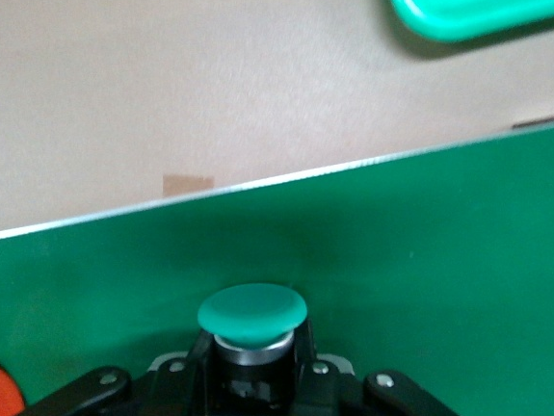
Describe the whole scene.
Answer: A black gripper with a round green pad on a silver collar reaches in from the bottom, over a broad green surface with a pale slanted edge. Beyond that edge is a plain beige surface, with the corner of a shiny green object at the top right. A bit of something orange shows at the lower left.
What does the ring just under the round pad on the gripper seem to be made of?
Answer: It seems to be made of shiny metal.
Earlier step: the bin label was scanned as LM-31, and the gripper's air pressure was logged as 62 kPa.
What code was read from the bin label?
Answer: LM-31
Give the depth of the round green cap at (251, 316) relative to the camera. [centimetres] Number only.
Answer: 13.3
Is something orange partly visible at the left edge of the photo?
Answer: Yes, part of a rounded orange object shows at the lower left edge.
